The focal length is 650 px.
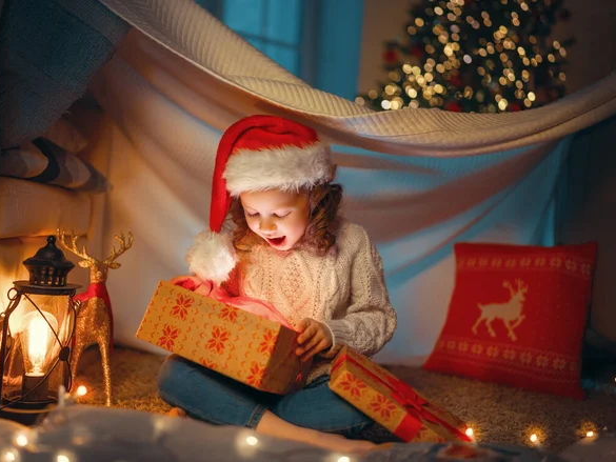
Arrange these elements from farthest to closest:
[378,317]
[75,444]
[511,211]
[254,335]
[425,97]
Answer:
[425,97], [511,211], [378,317], [254,335], [75,444]

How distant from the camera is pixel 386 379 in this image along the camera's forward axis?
107cm

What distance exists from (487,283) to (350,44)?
6.33ft

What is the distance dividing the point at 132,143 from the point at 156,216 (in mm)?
201

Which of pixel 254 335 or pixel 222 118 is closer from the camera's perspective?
pixel 254 335

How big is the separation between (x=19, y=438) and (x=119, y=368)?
0.84 m

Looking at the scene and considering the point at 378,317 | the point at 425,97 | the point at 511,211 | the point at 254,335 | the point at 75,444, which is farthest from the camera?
the point at 425,97

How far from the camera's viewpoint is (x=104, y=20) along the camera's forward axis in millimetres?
1243

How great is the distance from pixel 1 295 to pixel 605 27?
8.80ft

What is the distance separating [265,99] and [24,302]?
0.59m

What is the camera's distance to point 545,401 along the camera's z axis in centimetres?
151

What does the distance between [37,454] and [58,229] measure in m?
0.71

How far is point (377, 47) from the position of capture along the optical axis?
3332mm

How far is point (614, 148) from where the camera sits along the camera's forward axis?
1.83m

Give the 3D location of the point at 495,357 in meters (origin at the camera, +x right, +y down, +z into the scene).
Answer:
(0.48, 0.33, 1.69)

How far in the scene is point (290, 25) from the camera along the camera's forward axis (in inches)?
128

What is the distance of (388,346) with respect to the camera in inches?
74.3

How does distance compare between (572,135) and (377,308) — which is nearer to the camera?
(377,308)

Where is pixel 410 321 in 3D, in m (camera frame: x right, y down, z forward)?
(0.30, 0.27, 1.92)

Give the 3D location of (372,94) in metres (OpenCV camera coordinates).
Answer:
(0.25, -0.54, 2.58)

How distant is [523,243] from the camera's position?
200cm

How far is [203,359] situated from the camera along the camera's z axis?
104 centimetres

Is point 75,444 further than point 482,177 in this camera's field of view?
No
